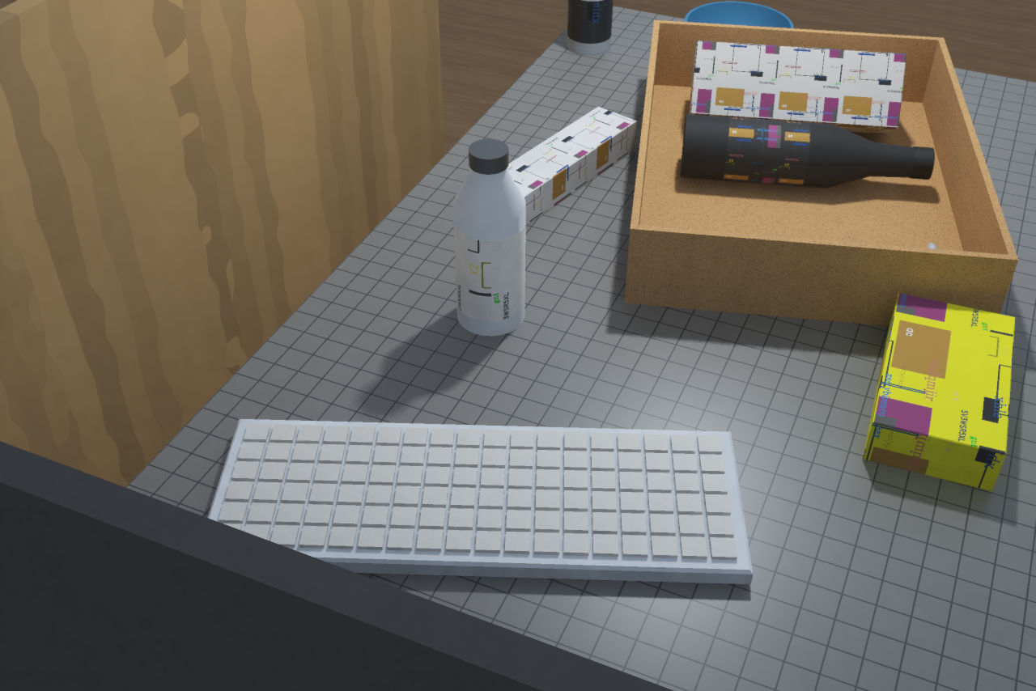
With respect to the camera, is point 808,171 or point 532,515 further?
point 808,171

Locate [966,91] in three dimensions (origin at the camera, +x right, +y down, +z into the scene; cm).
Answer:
(49.3, -27.9, 125.9)

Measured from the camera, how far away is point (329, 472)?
78.9 centimetres

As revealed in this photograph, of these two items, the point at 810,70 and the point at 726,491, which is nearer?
the point at 726,491

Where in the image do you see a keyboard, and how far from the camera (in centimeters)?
[491, 499], 77.1 centimeters

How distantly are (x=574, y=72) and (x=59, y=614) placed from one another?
2.939 ft

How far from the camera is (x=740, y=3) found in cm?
132.3

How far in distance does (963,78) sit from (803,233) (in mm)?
393

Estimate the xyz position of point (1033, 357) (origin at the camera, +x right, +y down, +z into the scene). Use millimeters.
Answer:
(410, 9, 913)

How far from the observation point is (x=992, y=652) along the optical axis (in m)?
0.699

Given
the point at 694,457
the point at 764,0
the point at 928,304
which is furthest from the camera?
the point at 764,0

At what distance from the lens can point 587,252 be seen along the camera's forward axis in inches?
40.25

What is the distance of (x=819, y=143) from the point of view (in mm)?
1059

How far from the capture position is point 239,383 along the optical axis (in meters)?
0.885

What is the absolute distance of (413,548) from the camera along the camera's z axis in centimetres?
74.2

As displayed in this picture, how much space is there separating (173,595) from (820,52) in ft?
2.807

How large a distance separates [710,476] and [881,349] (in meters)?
0.225

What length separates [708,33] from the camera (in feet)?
3.991
